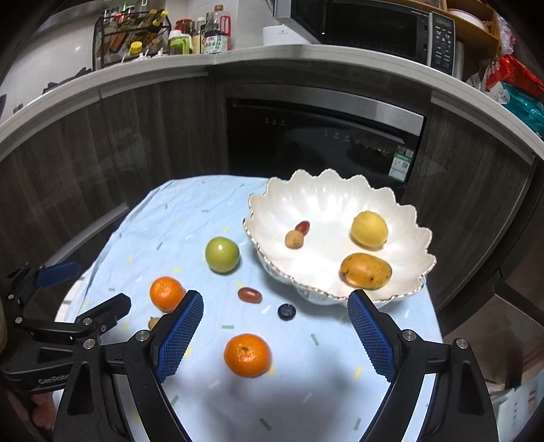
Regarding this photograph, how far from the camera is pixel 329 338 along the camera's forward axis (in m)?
0.219

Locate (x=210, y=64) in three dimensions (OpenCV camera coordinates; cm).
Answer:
(-20.7, -54.3, 48.4)

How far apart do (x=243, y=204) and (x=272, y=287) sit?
196mm

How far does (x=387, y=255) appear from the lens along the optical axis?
0.309m

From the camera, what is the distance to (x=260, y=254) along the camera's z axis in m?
0.221

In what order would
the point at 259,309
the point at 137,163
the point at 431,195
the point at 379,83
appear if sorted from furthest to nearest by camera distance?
the point at 137,163 → the point at 431,195 → the point at 379,83 → the point at 259,309

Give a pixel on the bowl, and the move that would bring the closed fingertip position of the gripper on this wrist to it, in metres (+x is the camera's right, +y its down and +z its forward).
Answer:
[326, 194], offset (0.098, -0.112, 0.258)

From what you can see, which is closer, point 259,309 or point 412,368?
point 412,368

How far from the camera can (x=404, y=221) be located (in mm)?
315

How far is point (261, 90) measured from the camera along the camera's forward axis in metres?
0.503

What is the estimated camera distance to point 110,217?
1.544ft

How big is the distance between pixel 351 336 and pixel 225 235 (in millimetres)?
245

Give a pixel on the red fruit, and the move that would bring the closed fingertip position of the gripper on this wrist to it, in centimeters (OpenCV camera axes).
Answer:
[250, 295], offset (-3.1, 4.0, 12.3)

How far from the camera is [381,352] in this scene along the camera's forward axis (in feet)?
0.224

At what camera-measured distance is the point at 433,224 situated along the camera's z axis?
1.434 ft

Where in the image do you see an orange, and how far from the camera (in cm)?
(247, 354), 17.4 cm

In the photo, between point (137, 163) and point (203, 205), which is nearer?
point (203, 205)

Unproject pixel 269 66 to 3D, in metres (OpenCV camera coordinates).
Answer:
(-0.015, -0.465, 0.444)

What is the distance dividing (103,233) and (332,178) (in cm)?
62.8

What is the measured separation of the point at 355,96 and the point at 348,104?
1.11 inches

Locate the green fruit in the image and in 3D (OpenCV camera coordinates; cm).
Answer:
[222,255], at (-6.9, 2.8, 26.7)
